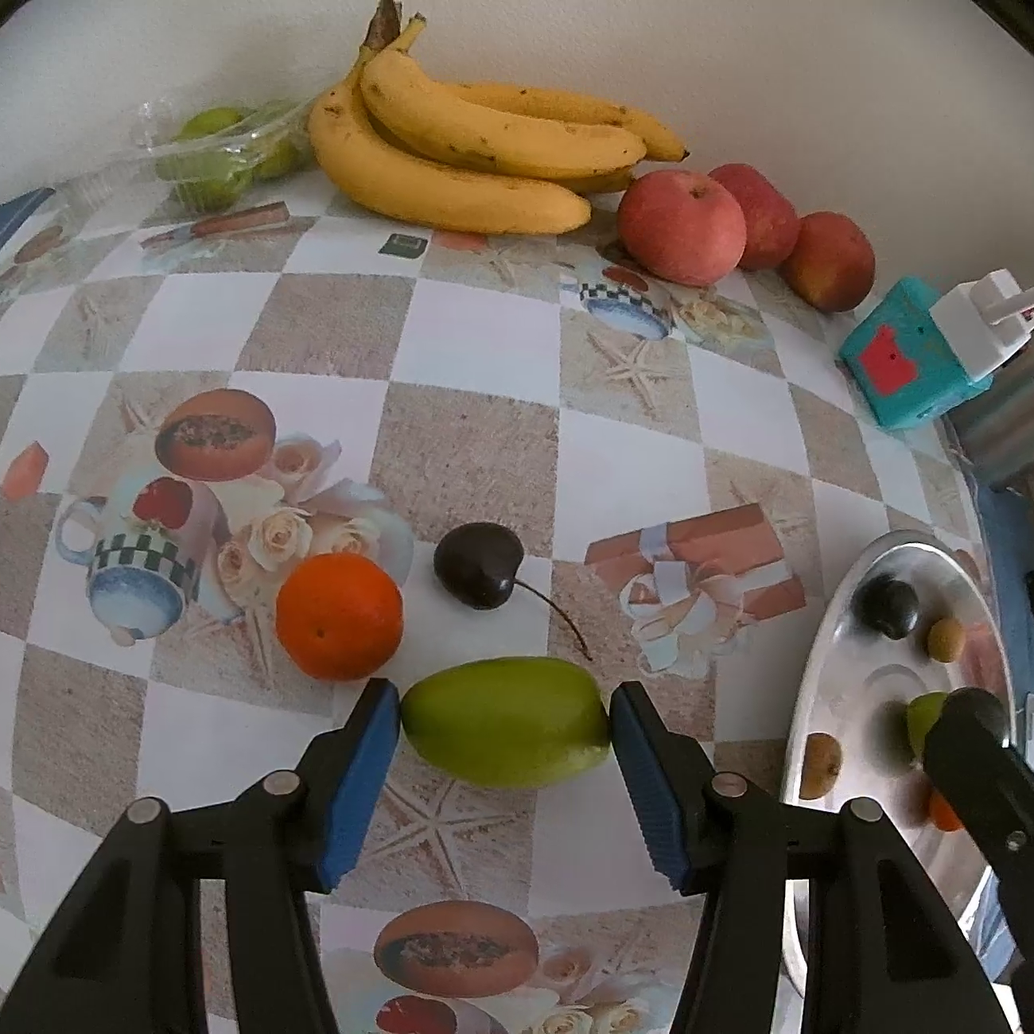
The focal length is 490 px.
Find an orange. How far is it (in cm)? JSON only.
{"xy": [340, 617], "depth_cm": 12.1}
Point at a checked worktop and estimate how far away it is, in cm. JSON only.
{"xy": [468, 446], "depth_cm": 17.3}
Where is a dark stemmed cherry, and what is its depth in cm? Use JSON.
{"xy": [477, 563], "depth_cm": 14.4}
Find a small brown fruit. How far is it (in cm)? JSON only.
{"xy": [823, 754], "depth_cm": 14.1}
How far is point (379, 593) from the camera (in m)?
0.128
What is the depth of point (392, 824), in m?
0.132
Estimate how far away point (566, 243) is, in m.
0.229
